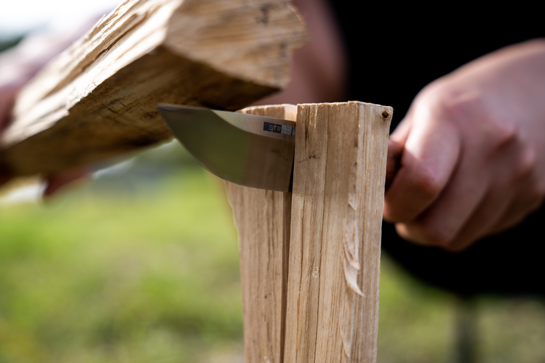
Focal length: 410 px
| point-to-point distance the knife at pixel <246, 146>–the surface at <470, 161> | 0.136 meters |
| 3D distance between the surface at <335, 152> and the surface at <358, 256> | 0.052 meters |
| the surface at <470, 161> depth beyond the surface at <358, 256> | 0.047 meters |
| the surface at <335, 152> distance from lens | 0.199 meters |
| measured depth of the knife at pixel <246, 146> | 0.207 meters |
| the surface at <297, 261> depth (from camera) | 0.216 meters |
